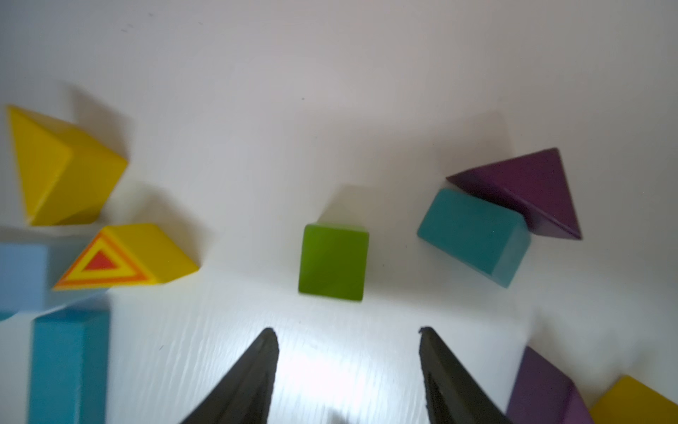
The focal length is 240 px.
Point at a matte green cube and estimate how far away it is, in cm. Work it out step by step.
Pixel: (332, 263)
Edges: (300, 258), (366, 265)
Size in pixels = sqrt((366 - 300)**2 + (265 - 258)**2) = 66 px
Actual size ~ 3.0 cm
Distance = focal length * actual size / size in pixels = 240 * 3.0 / 66 = 10.9 cm
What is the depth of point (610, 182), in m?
0.134
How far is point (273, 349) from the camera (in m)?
0.095
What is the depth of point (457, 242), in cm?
11.7
